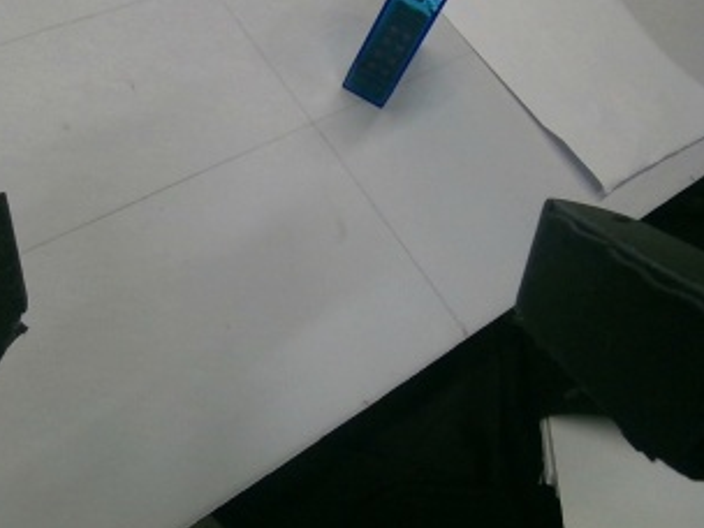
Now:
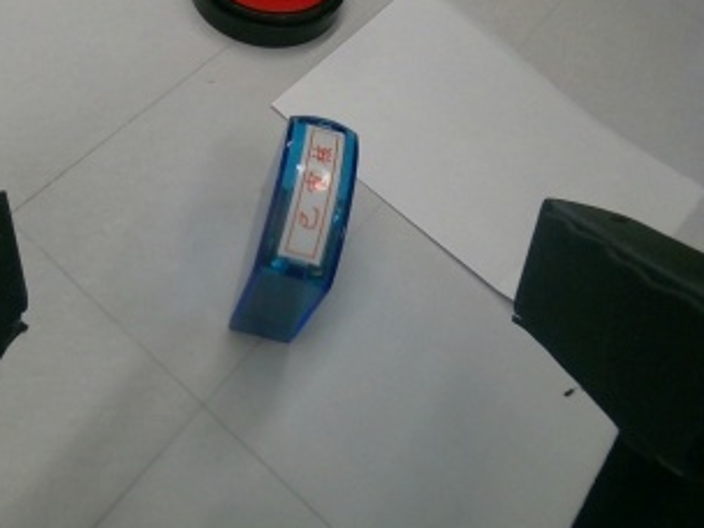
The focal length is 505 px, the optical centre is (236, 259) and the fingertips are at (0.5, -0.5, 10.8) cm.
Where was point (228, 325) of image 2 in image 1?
[341, 84]
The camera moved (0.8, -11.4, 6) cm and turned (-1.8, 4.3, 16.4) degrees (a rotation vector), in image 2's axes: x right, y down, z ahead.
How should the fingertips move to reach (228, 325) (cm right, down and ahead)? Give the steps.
Same point in image 1: (341, 84)
Lens distortion: small
Without the rotation = (341, 84) rotated by (1.8, -4.3, -16.4) degrees = (248, 51)
Parallax in y = 51 - 325 = -274 px
Pixels from centre = 51 - 259 = -208 px
Depth = (focal length × move down - pixels from centre × move ahead) / parallax = (505 × (-11.4) - (-208) × 6) / (-274) = (-5757 - (-1248)) / (-274) = -4509 / (-274) = 16.5 cm
Right of the camera = (x - centre x) × depth / focal length = (228 - 236) × 16.5 / 505 = -0.3 cm
Down from the camera = (y - centre y) × depth / focal length = (325 - 259) × 16.5 / 505 = 2.2 cm
From the fingertips = (right, down, depth) - fingertips = (-0.3, 2.2, 16.5) - (0.5, -0.5, 10.8) = (-0.8, 2.7, 5.7) cm
If I closed now, would that point be between the fingertips? no
